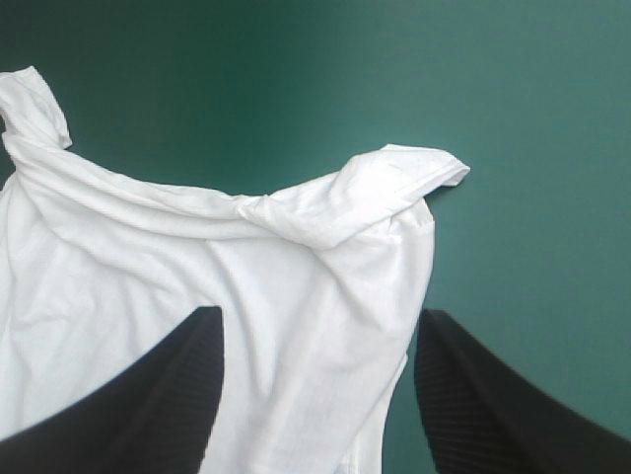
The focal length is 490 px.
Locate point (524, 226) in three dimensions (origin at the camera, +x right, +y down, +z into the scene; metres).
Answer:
(0.174, 0.010, 0.406)

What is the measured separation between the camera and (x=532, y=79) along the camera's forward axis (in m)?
0.443

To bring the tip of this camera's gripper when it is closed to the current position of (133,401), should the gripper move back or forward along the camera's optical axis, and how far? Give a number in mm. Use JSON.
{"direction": "back", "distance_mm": 45}

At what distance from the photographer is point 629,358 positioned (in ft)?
1.203

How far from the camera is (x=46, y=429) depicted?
2.72 inches

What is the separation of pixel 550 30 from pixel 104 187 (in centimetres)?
44.3

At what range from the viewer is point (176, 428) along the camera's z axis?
0.087m

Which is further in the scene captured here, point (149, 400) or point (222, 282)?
point (222, 282)

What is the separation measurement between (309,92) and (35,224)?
0.287m

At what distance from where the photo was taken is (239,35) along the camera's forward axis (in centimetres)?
50.0

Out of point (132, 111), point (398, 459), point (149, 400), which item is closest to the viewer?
point (149, 400)

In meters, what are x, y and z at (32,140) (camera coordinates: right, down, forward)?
(-0.281, -0.073, 0.490)

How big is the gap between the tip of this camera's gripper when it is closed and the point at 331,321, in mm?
278

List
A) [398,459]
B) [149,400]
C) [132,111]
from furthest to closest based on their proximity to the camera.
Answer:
1. [132,111]
2. [398,459]
3. [149,400]

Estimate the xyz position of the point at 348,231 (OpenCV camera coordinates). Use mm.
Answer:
(30, 15, 420)

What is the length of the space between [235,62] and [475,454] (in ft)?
1.522

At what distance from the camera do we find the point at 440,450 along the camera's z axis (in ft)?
0.338

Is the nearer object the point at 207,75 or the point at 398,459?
the point at 398,459

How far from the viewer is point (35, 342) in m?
0.426

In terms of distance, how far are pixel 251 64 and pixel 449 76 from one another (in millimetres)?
192

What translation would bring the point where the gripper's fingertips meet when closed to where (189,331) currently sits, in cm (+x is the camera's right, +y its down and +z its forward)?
(-2.7, -0.8, -2.0)

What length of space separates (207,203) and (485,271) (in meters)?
0.249

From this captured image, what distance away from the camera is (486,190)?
41.9 centimetres

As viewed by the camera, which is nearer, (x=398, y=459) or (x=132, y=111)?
(x=398, y=459)

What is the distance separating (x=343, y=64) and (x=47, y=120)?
0.303 meters

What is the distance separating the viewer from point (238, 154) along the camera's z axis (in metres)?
0.461

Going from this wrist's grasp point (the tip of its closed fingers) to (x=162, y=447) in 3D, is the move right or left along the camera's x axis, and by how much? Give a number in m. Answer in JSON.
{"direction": "left", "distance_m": 0.026}
